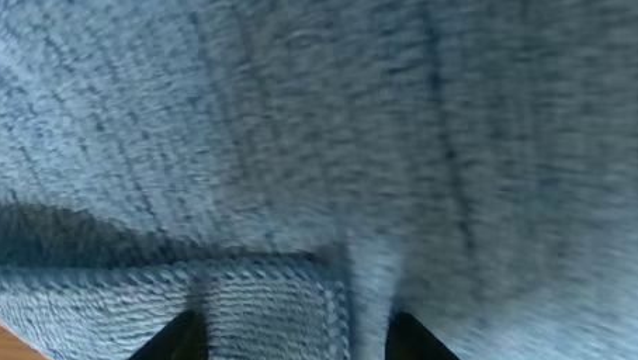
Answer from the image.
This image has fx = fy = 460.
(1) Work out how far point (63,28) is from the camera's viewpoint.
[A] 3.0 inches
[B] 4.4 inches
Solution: [A] 3.0 inches
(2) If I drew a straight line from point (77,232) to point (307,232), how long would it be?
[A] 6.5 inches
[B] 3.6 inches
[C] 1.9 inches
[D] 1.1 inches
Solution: [C] 1.9 inches
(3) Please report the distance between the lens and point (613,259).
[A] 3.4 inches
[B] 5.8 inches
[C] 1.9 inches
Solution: [A] 3.4 inches
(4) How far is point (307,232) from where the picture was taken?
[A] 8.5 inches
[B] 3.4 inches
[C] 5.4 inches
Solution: [B] 3.4 inches
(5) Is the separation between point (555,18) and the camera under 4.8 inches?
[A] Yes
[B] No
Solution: [A] Yes
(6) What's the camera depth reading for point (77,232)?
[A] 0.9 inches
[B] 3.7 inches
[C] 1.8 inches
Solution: [B] 3.7 inches
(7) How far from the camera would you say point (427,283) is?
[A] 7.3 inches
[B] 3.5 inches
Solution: [B] 3.5 inches
